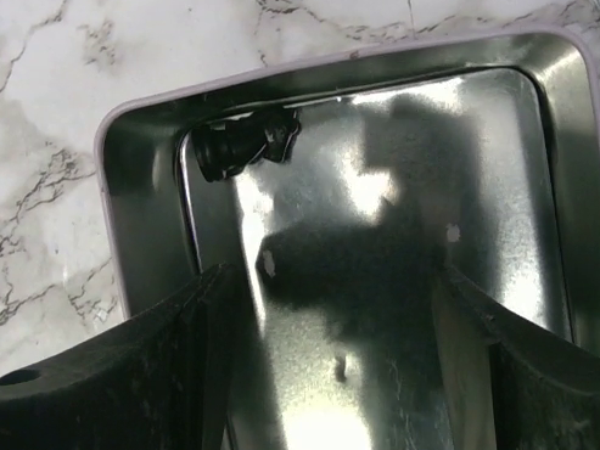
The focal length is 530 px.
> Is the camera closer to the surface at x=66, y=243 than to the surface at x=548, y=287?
No.
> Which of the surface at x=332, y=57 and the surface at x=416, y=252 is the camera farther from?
The surface at x=416, y=252.
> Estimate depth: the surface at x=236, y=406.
0.178 metres.
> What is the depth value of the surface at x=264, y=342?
0.174 metres.
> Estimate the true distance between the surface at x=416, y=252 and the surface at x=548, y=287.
0.041 metres.
